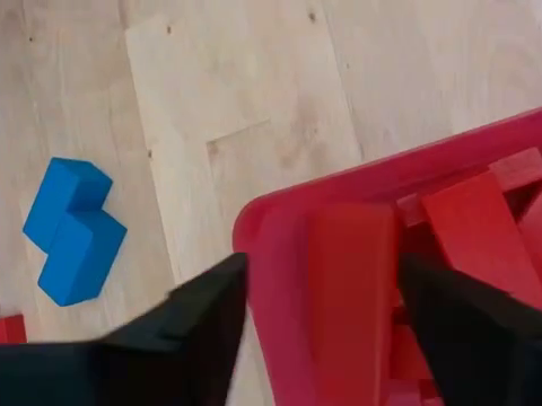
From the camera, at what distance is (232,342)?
8.7cm

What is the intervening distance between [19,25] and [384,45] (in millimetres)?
300

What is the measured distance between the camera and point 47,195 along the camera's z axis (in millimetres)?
255

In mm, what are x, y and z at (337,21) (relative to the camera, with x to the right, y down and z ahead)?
(38, -102, 203)

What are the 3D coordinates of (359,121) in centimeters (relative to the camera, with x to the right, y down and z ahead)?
(4.9, -4.5, 19.7)

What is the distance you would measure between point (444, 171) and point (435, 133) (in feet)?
0.133

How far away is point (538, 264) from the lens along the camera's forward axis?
141 mm

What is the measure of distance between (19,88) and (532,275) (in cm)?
37.5

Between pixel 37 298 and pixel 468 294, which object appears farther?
pixel 37 298

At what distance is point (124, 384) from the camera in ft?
0.132

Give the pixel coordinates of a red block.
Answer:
(348, 294)

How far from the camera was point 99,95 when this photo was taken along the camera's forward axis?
275 millimetres

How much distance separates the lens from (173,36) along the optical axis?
24.8 cm

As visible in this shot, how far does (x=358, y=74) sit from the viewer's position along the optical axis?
0.198m

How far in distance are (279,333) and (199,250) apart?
3.81 inches

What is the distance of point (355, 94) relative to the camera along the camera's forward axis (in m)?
0.198

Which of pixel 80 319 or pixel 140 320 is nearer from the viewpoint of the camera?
pixel 140 320

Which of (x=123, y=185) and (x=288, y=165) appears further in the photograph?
(x=123, y=185)
